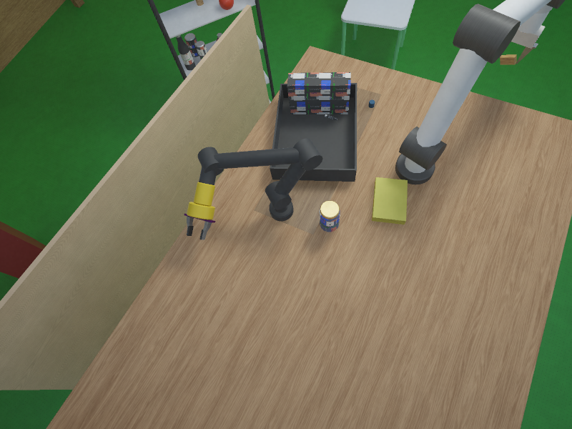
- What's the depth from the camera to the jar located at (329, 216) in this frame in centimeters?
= 110
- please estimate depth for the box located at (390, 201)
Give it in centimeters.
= 120
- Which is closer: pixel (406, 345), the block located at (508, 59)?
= pixel (406, 345)
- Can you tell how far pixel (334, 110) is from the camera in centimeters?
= 139
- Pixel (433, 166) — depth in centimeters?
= 124
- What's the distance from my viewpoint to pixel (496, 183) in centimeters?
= 122
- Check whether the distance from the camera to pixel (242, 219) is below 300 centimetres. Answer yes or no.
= Yes.
